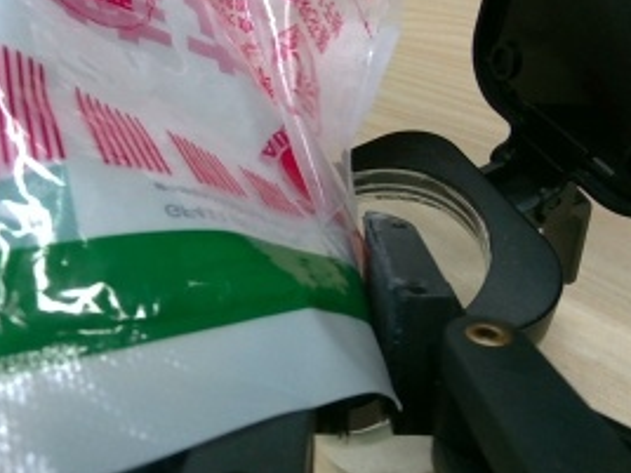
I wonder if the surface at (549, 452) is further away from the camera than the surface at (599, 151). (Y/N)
N.
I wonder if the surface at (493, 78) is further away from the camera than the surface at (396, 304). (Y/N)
Y.
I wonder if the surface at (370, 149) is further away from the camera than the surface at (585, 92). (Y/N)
Y.
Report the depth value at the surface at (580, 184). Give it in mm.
Looking through the camera, the surface at (580, 184) is about 119 mm away.
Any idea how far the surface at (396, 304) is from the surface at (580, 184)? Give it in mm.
The surface at (580, 184) lies at a distance from the surface at (396, 304) of about 69 mm.
